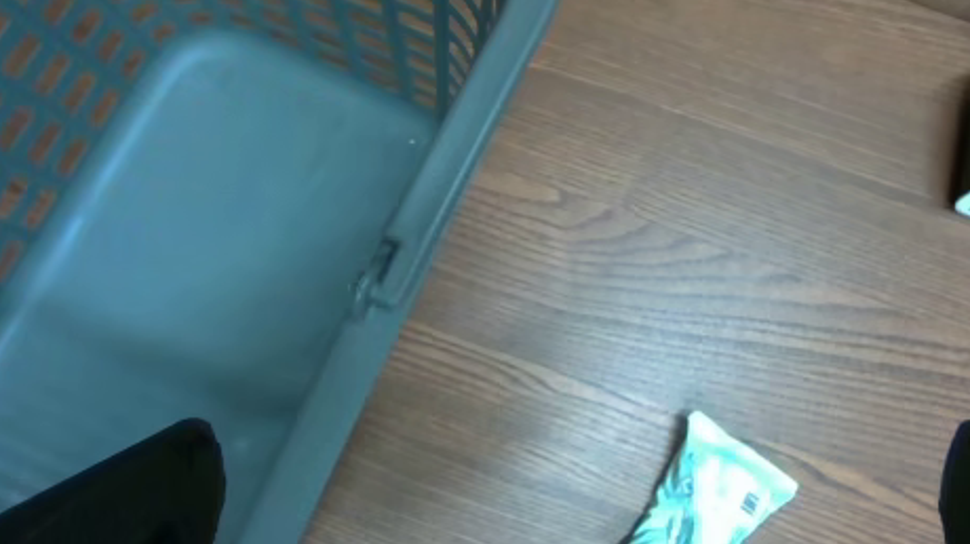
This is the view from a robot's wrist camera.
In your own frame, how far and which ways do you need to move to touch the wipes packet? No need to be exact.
Right 10cm, down 28cm and forward 25cm.
